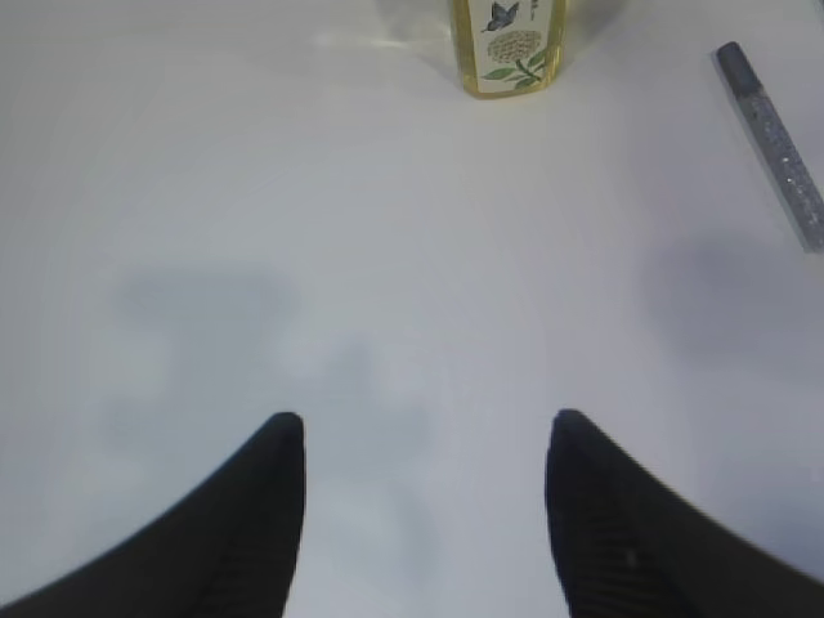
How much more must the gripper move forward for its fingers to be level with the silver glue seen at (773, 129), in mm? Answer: about 258 millimeters
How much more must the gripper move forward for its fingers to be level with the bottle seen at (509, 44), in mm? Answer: about 268 millimeters
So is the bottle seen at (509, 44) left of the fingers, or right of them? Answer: right
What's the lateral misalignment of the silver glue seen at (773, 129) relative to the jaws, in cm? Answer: 19.3 centimeters right
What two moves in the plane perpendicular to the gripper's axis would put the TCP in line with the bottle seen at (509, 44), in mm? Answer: 48 millimeters right, 72 millimeters up
